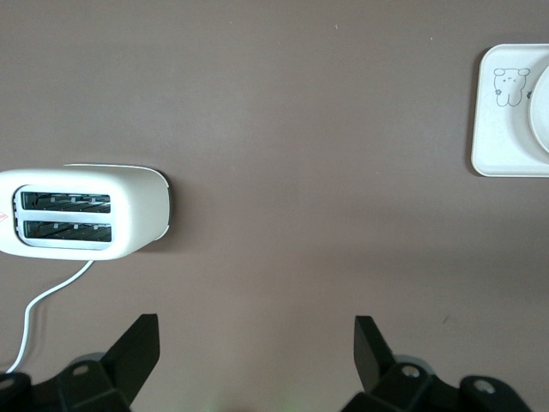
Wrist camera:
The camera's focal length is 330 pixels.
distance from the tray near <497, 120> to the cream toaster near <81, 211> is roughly twenty-seven inches
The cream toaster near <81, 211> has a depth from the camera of nineteen inches.
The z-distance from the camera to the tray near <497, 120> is twenty-three inches.
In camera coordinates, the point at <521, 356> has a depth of twenty-five inches.
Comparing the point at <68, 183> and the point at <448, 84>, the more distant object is the point at <448, 84>.
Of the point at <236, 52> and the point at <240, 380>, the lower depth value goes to the point at <236, 52>.
